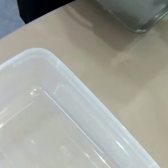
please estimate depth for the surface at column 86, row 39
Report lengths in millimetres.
around 548 mm
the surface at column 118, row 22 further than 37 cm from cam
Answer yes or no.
yes
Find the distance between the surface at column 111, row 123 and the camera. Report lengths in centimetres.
around 35.9 cm
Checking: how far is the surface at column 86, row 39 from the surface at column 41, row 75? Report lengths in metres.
around 0.162 m
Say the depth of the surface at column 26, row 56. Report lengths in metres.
around 0.380 m
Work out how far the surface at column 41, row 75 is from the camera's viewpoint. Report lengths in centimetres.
around 44.4 cm
